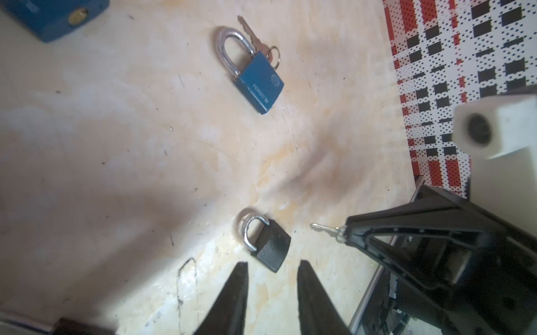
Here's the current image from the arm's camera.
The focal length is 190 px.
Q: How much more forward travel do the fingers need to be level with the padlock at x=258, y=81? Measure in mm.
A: 105 millimeters
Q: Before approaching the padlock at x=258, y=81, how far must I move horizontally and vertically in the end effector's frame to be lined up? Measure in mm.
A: left: 9 millimeters, then up: 76 millimeters
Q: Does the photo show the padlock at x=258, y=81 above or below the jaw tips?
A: above
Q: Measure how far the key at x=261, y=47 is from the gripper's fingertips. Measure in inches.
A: 7 inches
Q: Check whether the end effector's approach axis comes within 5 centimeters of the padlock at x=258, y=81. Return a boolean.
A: false
